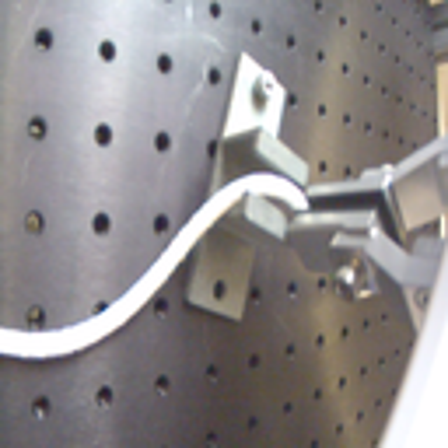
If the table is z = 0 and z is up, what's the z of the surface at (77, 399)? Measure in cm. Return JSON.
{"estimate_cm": 0.0}

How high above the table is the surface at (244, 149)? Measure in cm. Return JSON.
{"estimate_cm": 1.8}

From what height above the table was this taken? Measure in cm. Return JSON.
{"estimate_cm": 13.2}

